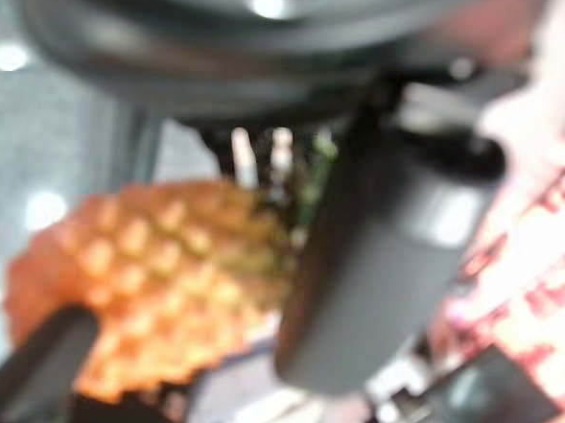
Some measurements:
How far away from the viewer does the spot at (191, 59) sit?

~0.046 m.

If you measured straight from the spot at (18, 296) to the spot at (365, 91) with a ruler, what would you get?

~0.162 m.

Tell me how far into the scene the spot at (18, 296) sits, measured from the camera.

~0.128 m.

